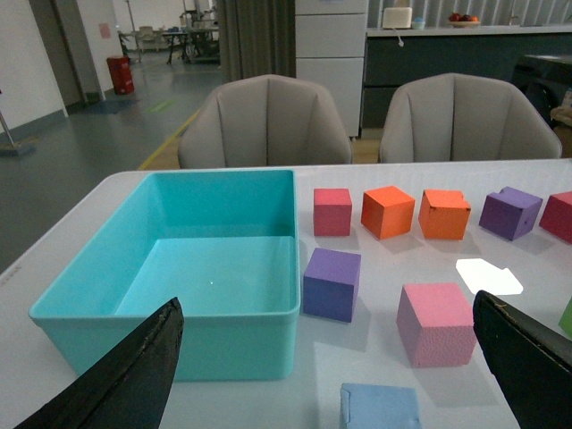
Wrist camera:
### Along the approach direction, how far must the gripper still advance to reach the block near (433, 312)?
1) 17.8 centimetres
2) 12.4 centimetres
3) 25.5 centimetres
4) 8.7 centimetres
1

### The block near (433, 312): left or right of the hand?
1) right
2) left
1

